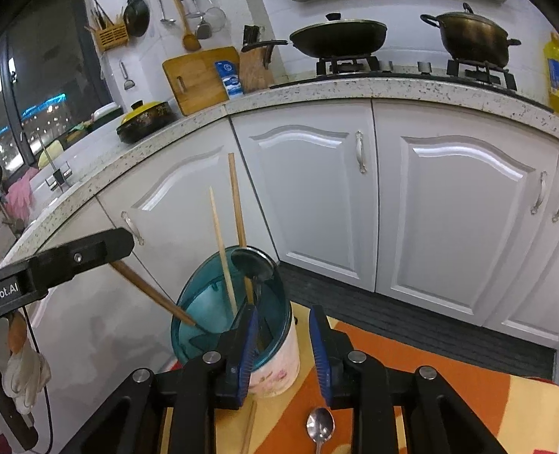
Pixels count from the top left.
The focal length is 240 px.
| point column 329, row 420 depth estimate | 176mm. |
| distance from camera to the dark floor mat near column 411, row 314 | 722mm. |
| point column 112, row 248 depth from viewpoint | 115mm. |
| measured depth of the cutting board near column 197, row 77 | 810mm. |
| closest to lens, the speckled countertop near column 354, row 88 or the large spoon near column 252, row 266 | The large spoon. |
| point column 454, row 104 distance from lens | 301mm. |
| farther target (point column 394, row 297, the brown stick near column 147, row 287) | Point column 394, row 297. |
